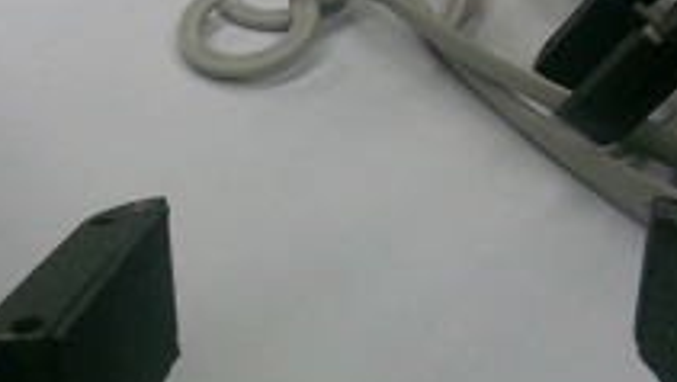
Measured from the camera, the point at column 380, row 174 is 26.5 centimetres away.
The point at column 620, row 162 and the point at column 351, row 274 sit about 10.7 centimetres from each other.
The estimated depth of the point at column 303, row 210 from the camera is 25.2 centimetres.
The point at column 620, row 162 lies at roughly 25.1 centimetres from the camera.
